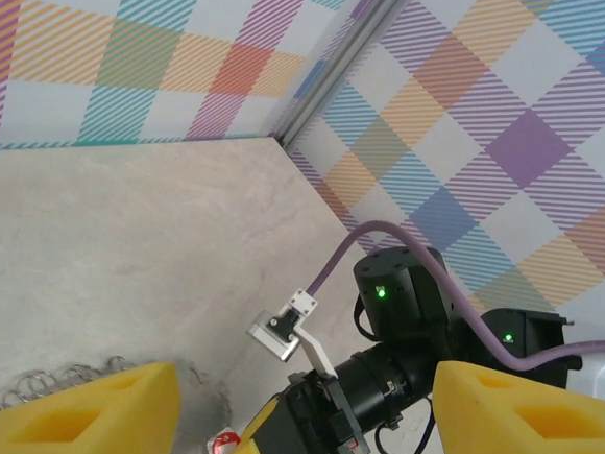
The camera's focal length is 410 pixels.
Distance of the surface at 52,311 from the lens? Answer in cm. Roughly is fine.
37

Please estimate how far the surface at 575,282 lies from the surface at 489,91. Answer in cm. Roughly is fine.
32

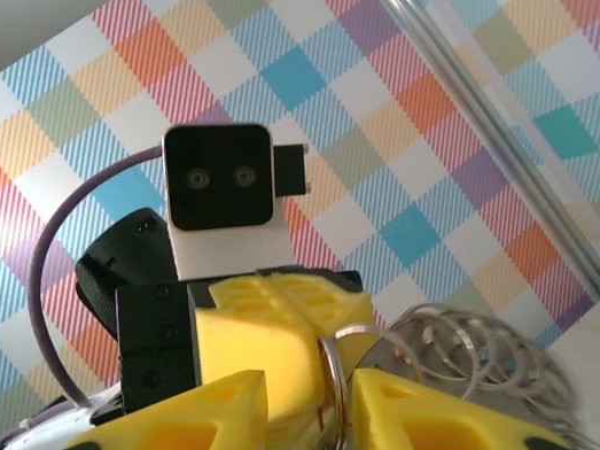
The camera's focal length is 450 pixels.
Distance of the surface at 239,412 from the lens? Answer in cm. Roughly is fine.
7

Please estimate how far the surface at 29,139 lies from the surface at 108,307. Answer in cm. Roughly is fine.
62

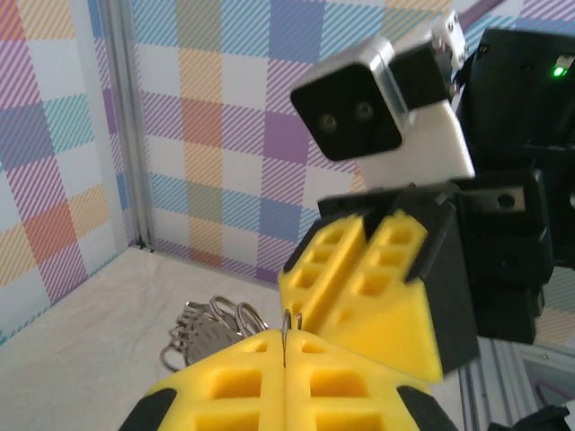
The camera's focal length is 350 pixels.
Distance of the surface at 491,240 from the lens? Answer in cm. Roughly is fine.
14

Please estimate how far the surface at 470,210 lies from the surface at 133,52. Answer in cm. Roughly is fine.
70

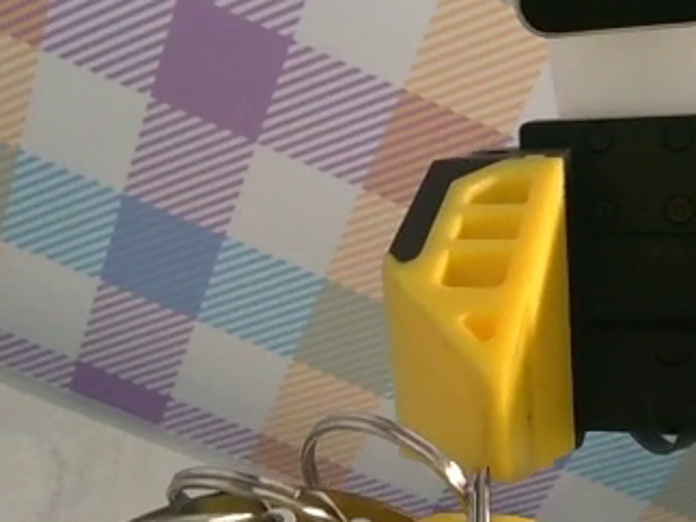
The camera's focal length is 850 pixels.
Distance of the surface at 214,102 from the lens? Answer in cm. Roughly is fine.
67

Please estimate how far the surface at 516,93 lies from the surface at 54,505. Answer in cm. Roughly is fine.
45

